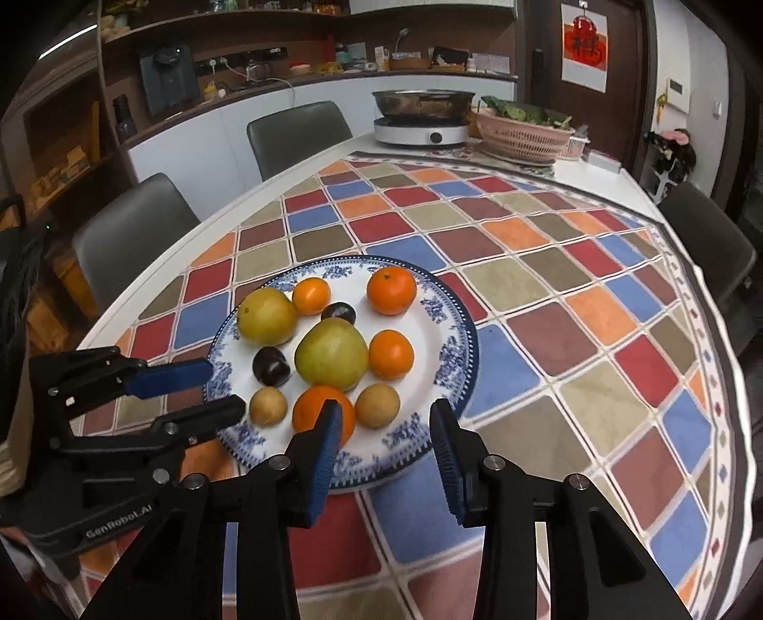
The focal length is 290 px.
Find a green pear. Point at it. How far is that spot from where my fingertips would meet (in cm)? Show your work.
Where the fingertips would meet: at (388, 410), depth ≈ 12.9 cm
Green pear: at (332, 354), depth ≈ 17.5 cm
Ahead = object depth − fingertip depth = 17.5 − 12.9 = 4.6 cm
Right of the fingertips ≈ -3.3 cm
Down from the fingertips ≈ -2.1 cm
Total distance = √(ahead² + right² + down²) = √(4.6² + (-3.3)² + (-2.1)²) = 6.0 cm
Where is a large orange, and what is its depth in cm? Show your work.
Location: (390, 289)
Edges: (366, 290), (416, 290)
Apparent size = 416 − 366 = 50 px
Physical size ≈ 4.0 cm
Distance from the camera = focal length × physical size ÷ apparent size = 290 × 4.0 ÷ 50 = 23.2 cm
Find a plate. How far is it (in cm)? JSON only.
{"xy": [438, 325], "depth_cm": 22.8}
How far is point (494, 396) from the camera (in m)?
0.19
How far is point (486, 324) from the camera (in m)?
0.24
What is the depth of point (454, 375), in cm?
19.3
